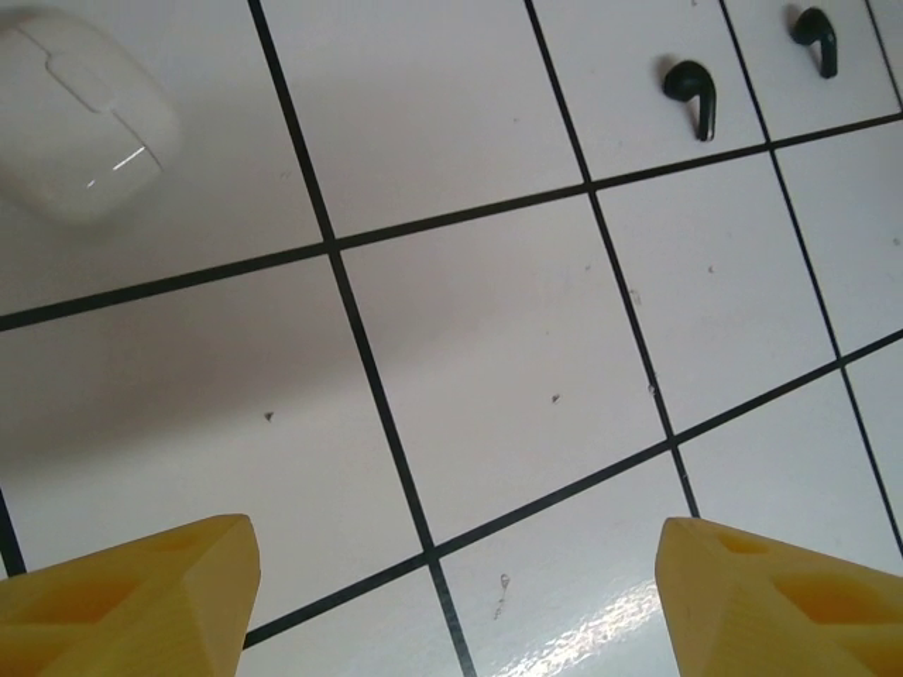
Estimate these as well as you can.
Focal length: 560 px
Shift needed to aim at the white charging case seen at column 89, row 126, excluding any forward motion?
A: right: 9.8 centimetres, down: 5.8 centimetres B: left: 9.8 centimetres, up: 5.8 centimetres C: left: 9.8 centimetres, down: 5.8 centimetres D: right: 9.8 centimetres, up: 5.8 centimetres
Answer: B
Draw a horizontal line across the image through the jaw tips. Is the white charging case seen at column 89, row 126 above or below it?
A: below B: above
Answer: B
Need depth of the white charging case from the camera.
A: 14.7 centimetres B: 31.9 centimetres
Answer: A
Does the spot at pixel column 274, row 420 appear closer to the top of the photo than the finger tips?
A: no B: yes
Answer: B
